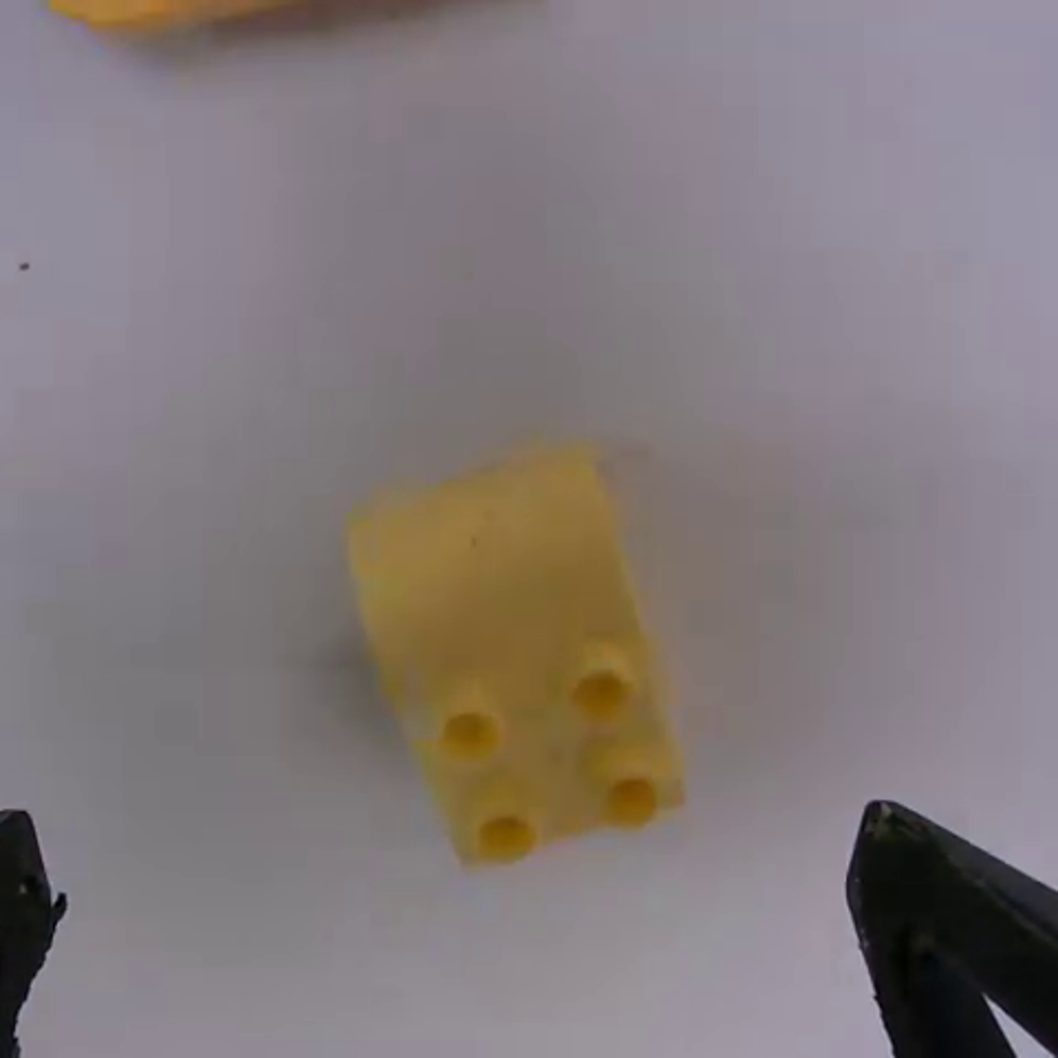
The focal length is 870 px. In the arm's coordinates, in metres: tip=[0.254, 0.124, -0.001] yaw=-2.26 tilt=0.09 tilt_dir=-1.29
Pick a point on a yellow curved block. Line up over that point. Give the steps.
Yellow curved block: at (497, 574)
Where the gripper would land: (444, 788)
Offset right in the picture ≈ 0.007 m
Offset up in the picture ≈ 0.026 m
Picture right, in the arm's axes = (cos(yaw), sin(yaw)) = (cos(-2.26), sin(-2.26)) = (-0.636, -0.772)
Picture up, in the arm's axes = (-sin(yaw), cos(yaw)) = (0.772, -0.636)
Move = offset right × picture right + offset up × picture up = 0.007 × (-0.636, -0.772) + 0.026 × (0.772, -0.636) = (0.016, -0.022) m
Goal = tip + move = (0.254, 0.124) + (0.016, -0.022) = (0.270, 0.102) m
Length of the move = √(0.016² + (-0.022)²) = 0.027 m
Lined up before moving (within 0.02 m)? 0.027 ≥ 0.02, so no
